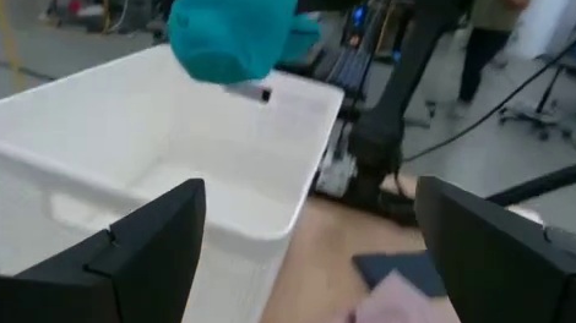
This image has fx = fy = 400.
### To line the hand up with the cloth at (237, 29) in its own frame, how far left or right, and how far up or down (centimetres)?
It's 3 centimetres to the left and 3 centimetres up in the gripper's frame.

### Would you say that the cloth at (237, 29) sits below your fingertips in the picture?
No.

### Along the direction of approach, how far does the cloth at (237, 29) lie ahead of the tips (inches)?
Around 5 inches forward.

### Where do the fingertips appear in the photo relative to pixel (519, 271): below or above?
The fingertips appear above pixel (519, 271) in the photo.

